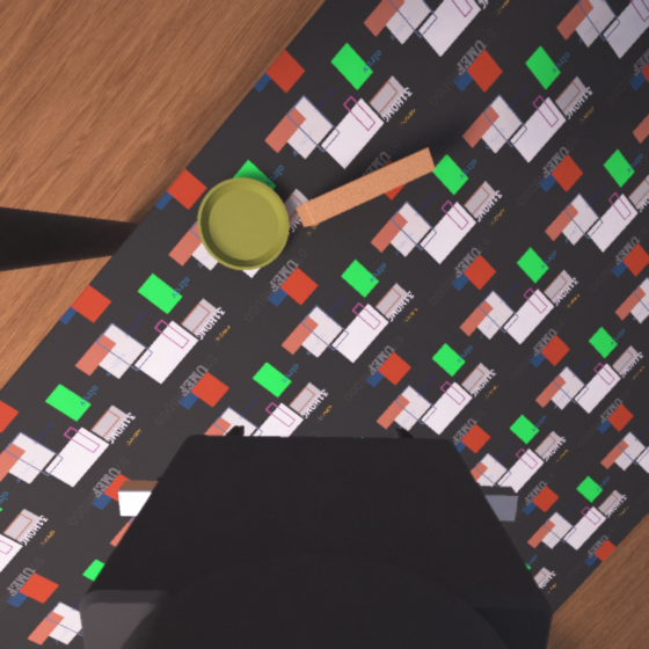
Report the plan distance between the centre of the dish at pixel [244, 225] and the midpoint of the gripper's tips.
99 millimetres

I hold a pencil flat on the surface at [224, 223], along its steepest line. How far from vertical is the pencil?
90°

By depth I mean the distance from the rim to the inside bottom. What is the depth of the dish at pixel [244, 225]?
11 millimetres

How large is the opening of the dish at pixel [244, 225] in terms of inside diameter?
92 millimetres

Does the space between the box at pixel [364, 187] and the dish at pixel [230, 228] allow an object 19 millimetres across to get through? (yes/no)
no

